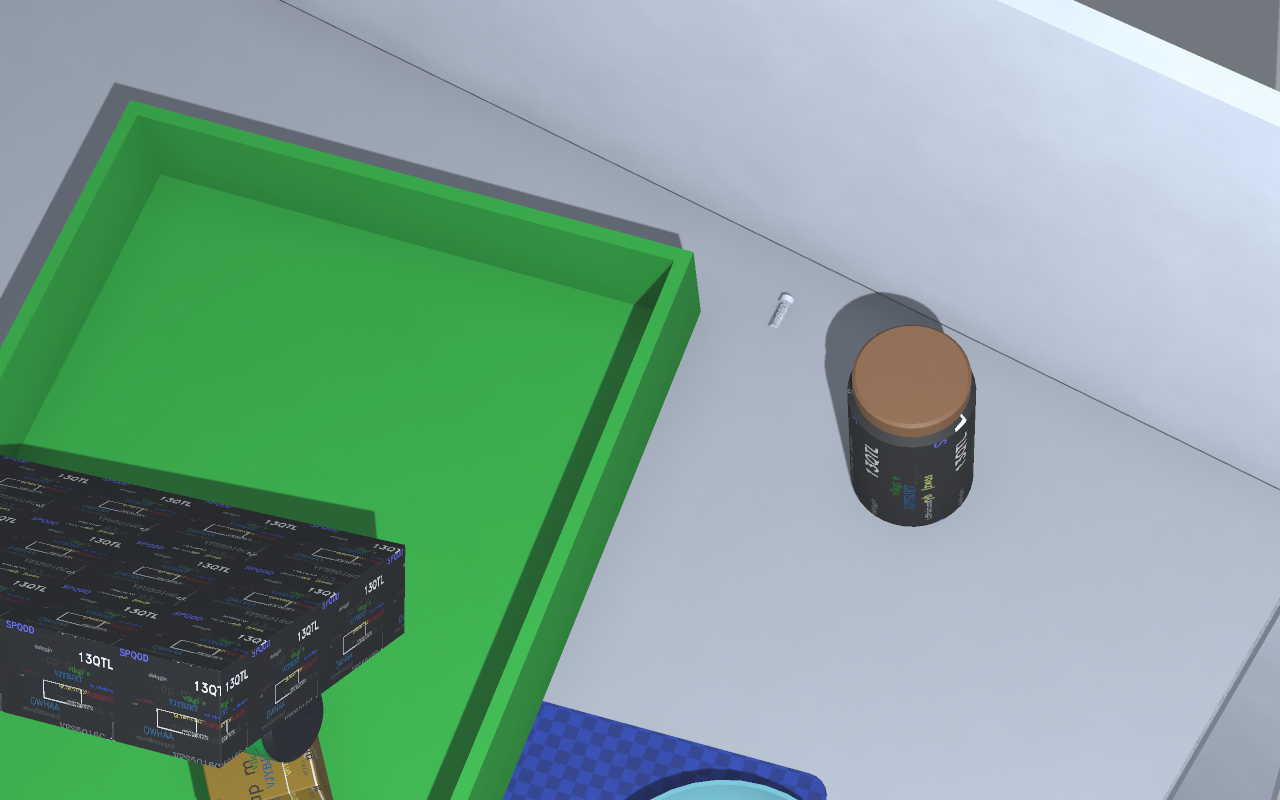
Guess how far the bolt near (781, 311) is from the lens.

The camera's distance to the bolt near (781, 311) comes out to 200 centimeters.

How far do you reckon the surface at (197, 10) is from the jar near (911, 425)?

The surface at (197, 10) and the jar near (911, 425) sit about 66 centimeters from each other.

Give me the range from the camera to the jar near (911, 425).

Relative to the camera, the jar near (911, 425) sits at a depth of 181 centimeters.

